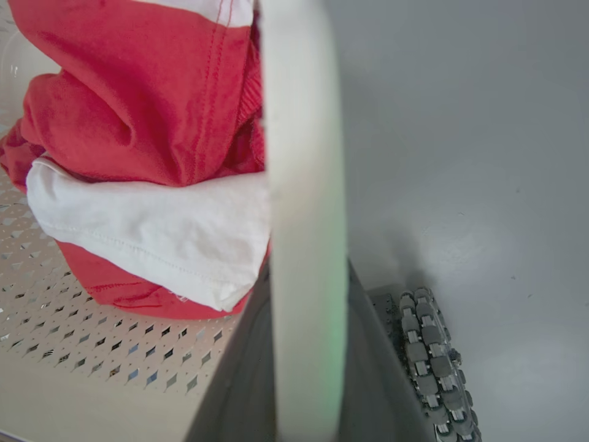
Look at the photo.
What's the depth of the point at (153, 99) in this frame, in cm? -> Somewhere near 15.9 centimetres.
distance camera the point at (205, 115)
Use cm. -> Around 15.9 centimetres.
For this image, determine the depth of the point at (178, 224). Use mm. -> It's about 167 millimetres away.
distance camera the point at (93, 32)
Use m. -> I'd estimate 0.151 metres.
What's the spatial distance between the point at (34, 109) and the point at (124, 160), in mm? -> About 59 millimetres apart.
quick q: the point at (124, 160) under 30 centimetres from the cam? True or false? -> true
